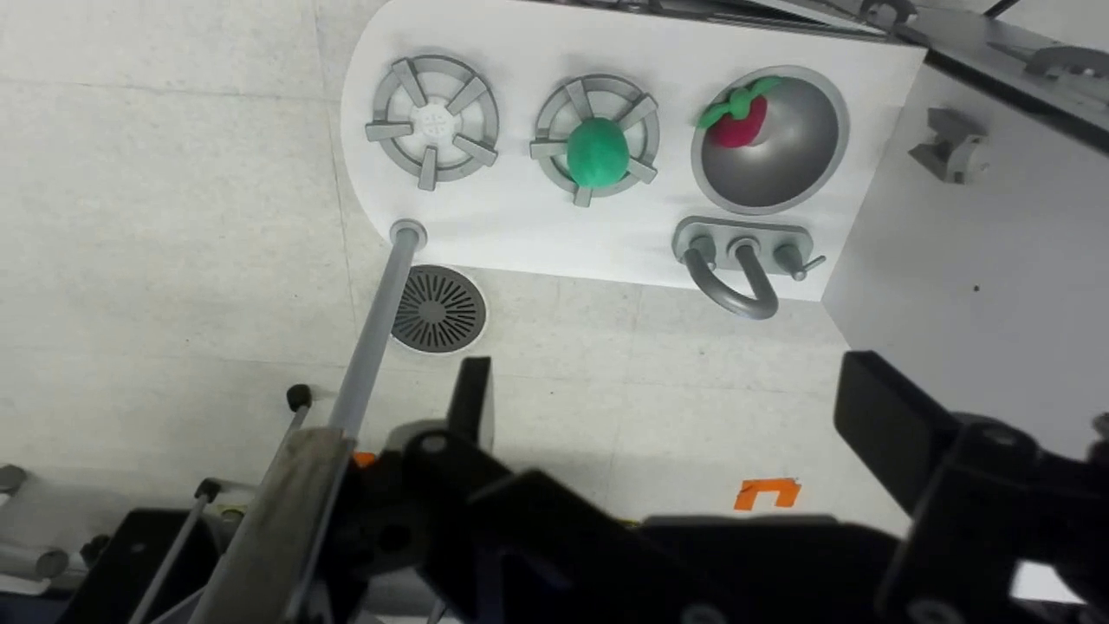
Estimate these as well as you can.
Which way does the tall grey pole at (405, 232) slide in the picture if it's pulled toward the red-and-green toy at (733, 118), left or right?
right
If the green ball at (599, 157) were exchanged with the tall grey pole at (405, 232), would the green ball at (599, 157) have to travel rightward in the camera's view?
no
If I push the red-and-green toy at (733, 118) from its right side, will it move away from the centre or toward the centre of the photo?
toward the centre
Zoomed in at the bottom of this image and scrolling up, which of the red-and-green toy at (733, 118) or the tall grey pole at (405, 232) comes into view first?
the tall grey pole
